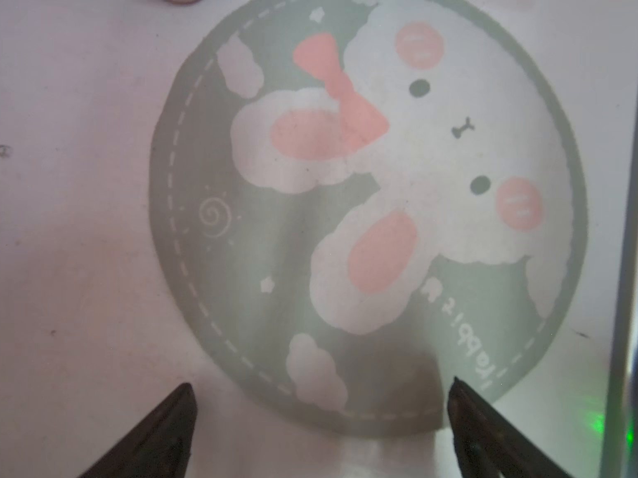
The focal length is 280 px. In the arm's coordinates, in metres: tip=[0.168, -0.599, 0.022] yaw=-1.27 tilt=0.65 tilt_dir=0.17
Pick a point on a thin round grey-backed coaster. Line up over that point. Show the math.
Thin round grey-backed coaster: at (369, 210)
Going straight down, the gripper lands at: (318, 395)
Gap right in the image ≈ 0.020 m
Gap up in the image ≈ 0.063 m
Image right, in the arm's axes = (cos(yaw), sin(yaw)) = (cos(-1.27), sin(-1.27)) = (0.296, -0.955)
Image up, in the arm's axes = (-sin(yaw), cos(yaw)) = (0.955, 0.296)
Move = gap right × image right + gap up × image up = 0.020 × (0.296, -0.955) + 0.063 × (0.955, 0.296) = (0.066, 0.000) m
Goal = tip + move = (0.168, -0.599) + (0.066, 0.000) = (0.234, -0.599) m
Distance to move = √(0.066² + 0.000²) = 0.066 m
Lined up before the move (within 0.02 m)? 0.066 ≥ 0.02, so no
